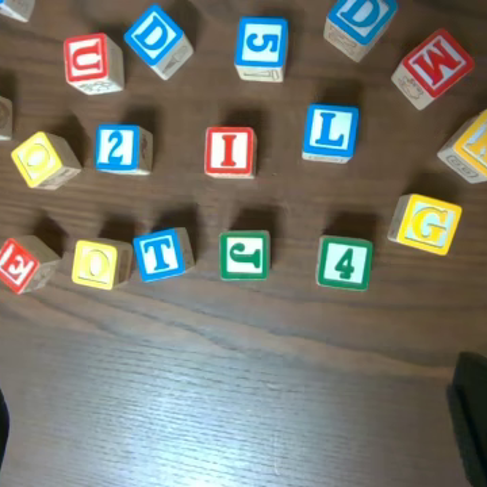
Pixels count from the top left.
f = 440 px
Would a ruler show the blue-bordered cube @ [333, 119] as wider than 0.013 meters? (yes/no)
Yes.
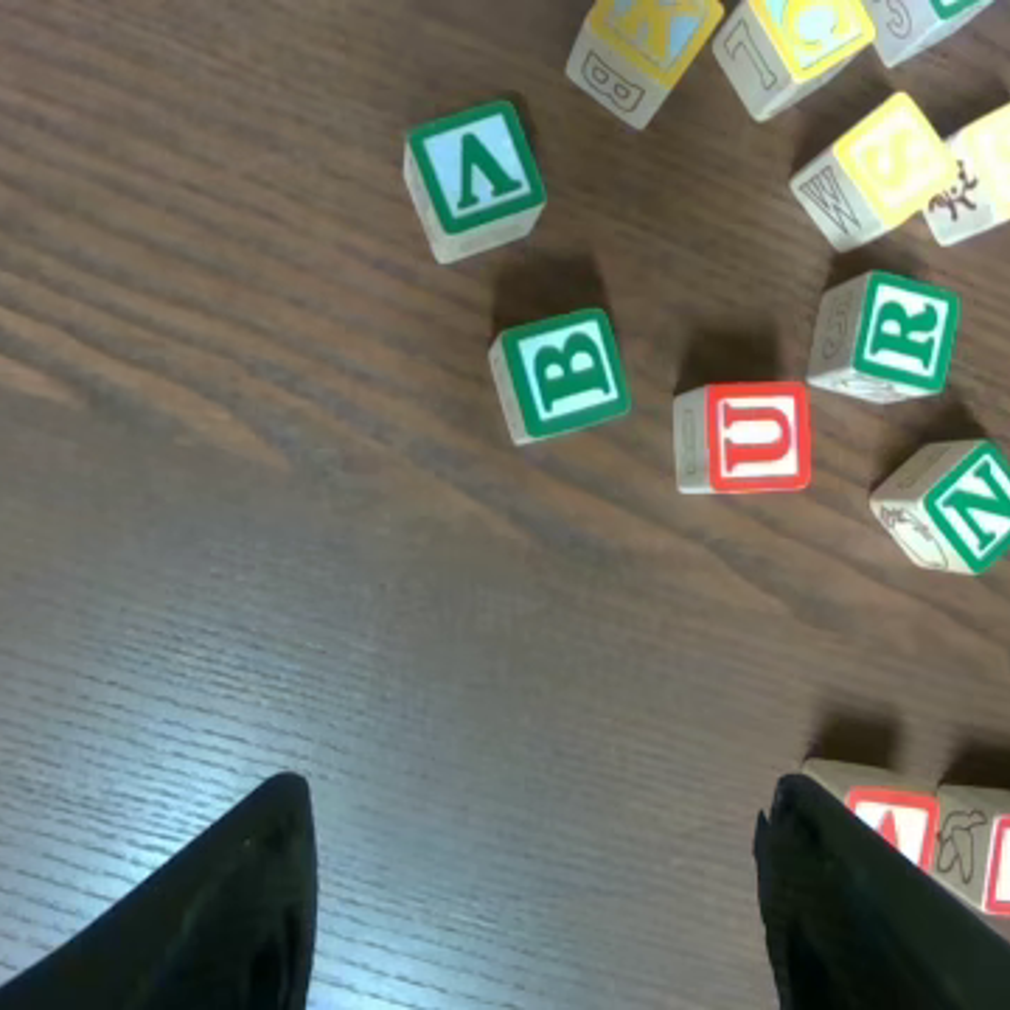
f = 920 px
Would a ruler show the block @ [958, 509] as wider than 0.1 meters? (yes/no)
No.
